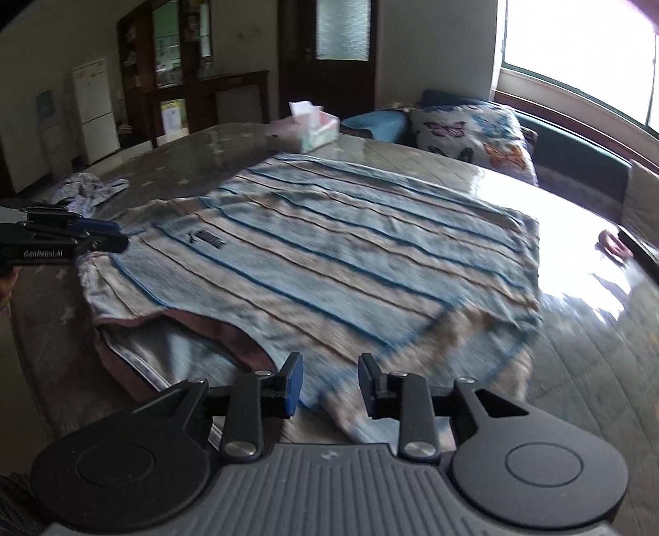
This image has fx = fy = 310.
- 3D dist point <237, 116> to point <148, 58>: 239.8 centimetres
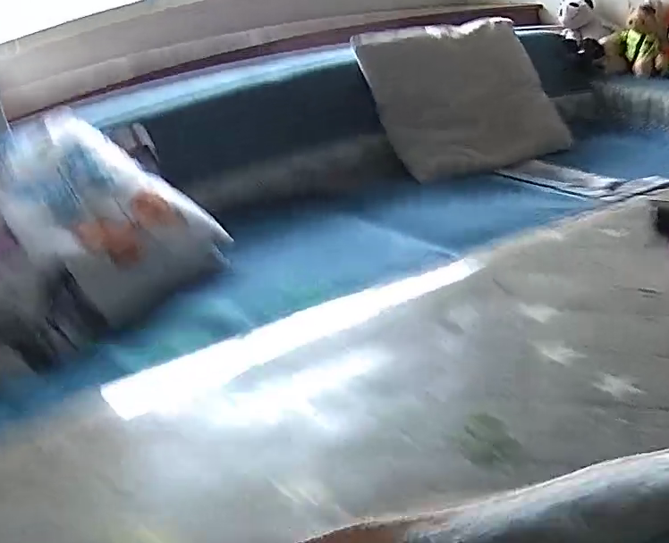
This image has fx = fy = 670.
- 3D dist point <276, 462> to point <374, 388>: 7.5 centimetres
